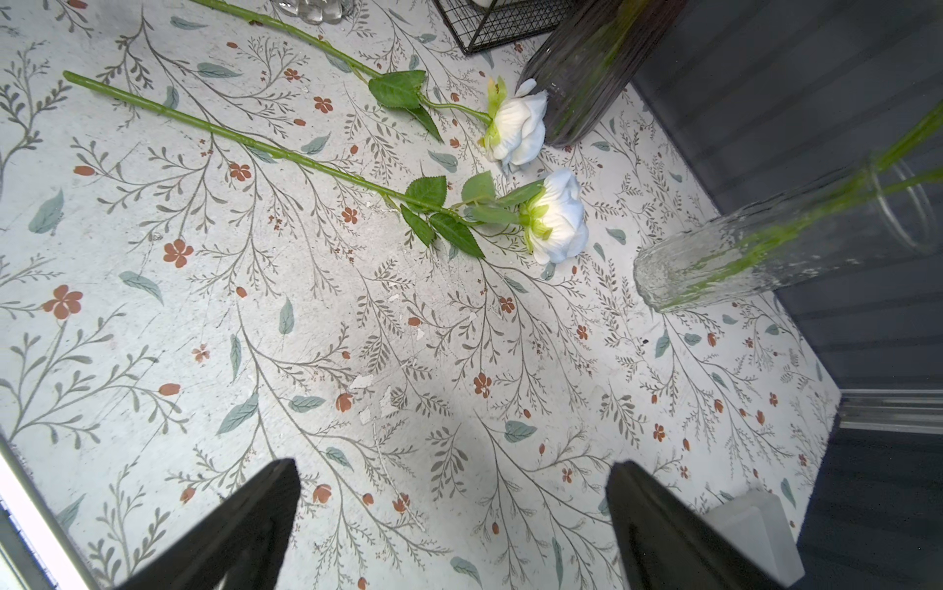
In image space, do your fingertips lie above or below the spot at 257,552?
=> above
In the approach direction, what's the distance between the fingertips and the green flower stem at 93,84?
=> ~20.3 cm
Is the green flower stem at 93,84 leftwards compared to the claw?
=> yep
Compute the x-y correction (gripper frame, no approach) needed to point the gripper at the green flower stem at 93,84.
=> 25.9 cm to the left, 10.4 cm up
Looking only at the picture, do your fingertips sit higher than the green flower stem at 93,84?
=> nope
